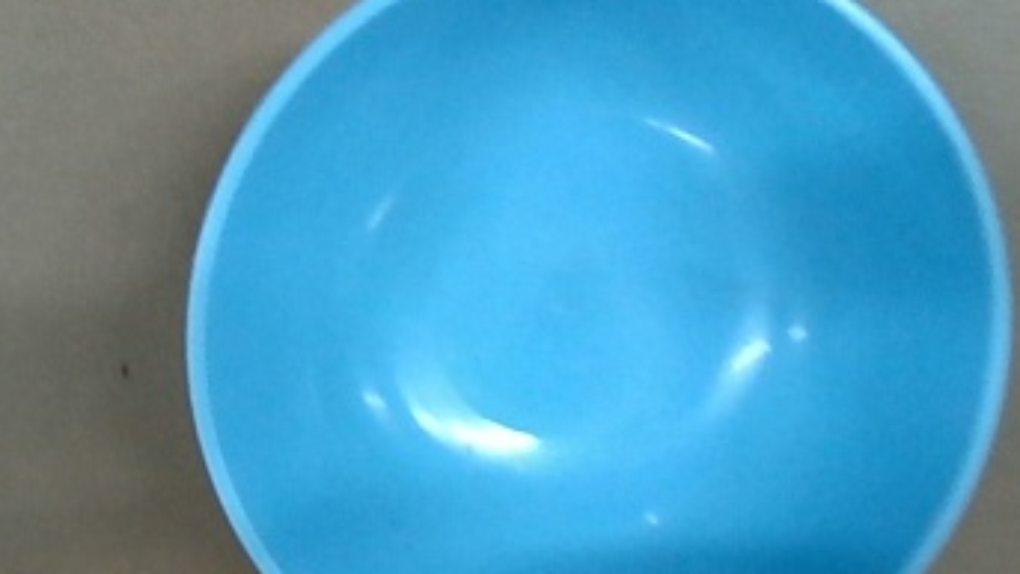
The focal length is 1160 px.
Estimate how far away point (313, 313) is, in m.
0.214
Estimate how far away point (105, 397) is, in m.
0.240
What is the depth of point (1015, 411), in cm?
25.3
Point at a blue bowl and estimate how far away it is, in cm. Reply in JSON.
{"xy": [599, 322], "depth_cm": 23.6}
